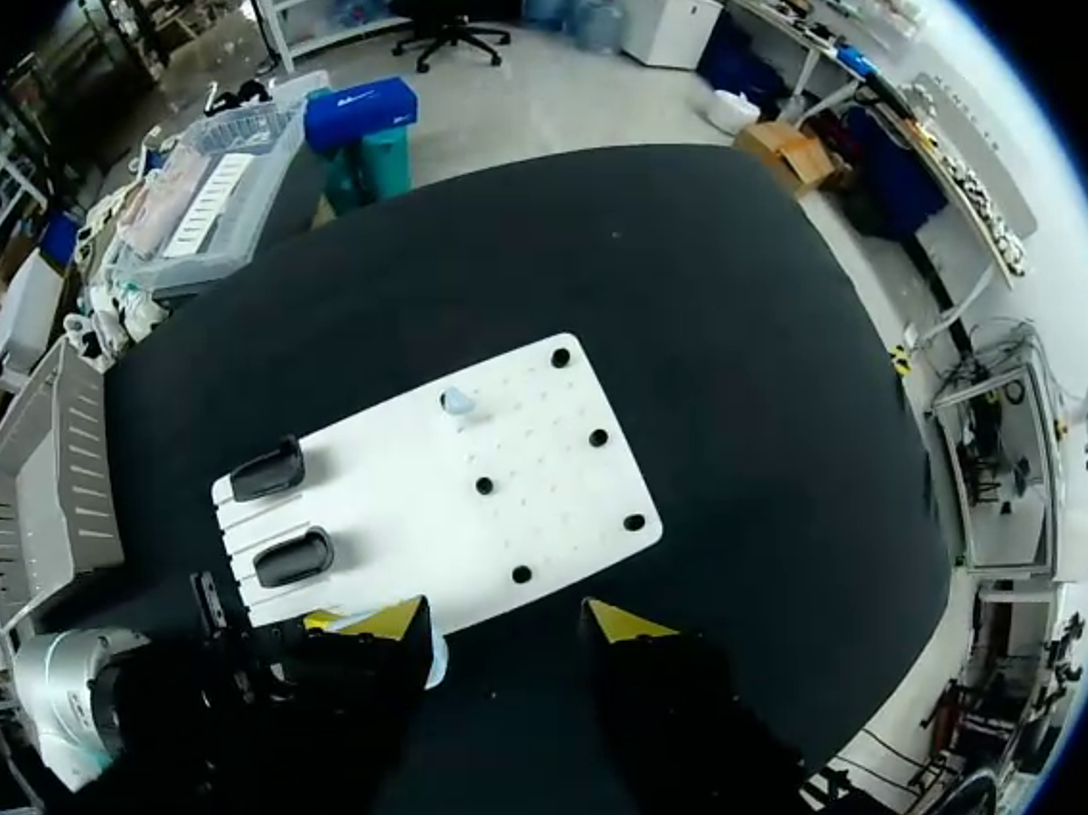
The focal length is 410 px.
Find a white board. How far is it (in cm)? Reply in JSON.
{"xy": [392, 472], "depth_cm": 25.8}
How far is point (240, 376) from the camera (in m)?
0.278
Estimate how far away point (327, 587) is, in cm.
24.3
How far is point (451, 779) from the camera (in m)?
0.227
